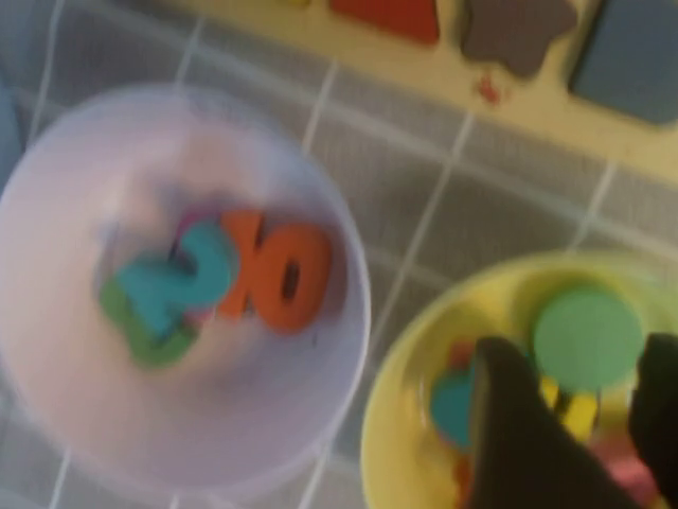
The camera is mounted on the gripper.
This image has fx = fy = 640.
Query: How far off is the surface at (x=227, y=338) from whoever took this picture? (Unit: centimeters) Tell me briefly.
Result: The depth of the surface at (x=227, y=338) is 24 cm.
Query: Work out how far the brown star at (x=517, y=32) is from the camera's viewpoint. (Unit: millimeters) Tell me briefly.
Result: The distance between the lens and the brown star at (x=517, y=32) is 196 mm.
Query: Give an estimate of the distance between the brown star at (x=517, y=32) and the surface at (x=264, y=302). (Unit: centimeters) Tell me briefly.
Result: Straight-line distance, the brown star at (x=517, y=32) to the surface at (x=264, y=302): 12 cm.
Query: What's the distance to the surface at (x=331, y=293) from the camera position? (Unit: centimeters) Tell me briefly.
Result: Measured from the camera, the surface at (x=331, y=293) is 23 cm away.
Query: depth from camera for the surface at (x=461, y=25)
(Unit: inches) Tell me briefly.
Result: Looking through the camera, the surface at (x=461, y=25) is about 8 in away.
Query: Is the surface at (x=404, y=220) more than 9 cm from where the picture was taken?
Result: Yes
